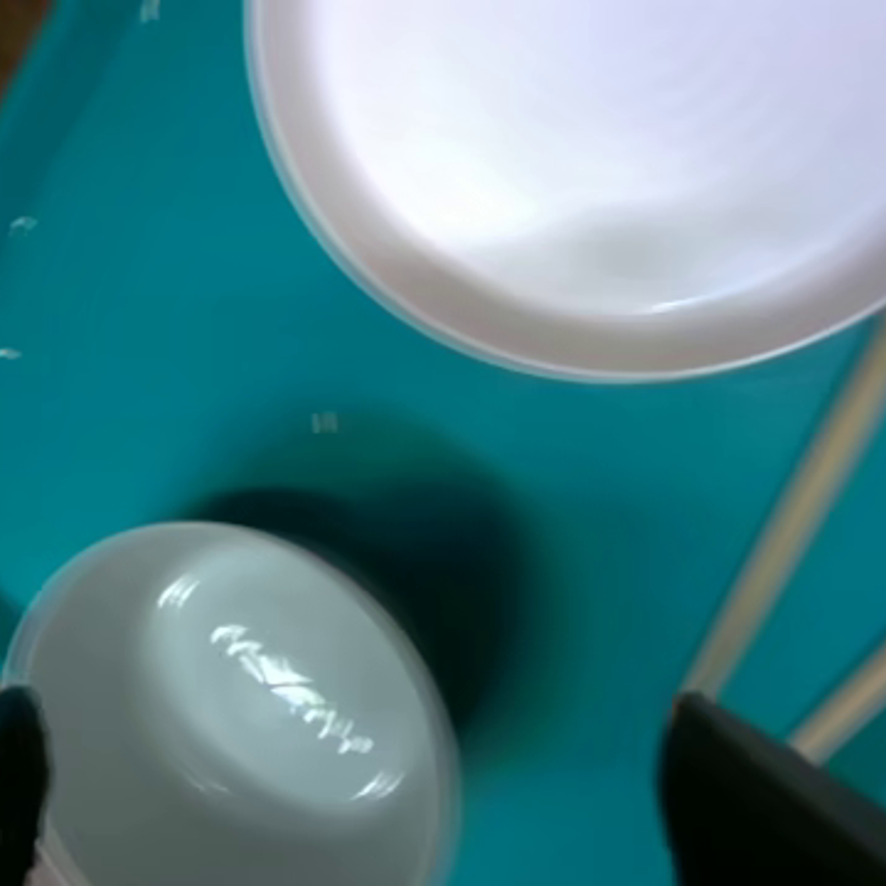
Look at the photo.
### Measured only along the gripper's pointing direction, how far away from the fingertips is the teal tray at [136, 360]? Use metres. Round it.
0.16 metres

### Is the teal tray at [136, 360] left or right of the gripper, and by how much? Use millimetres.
left by 67 millimetres

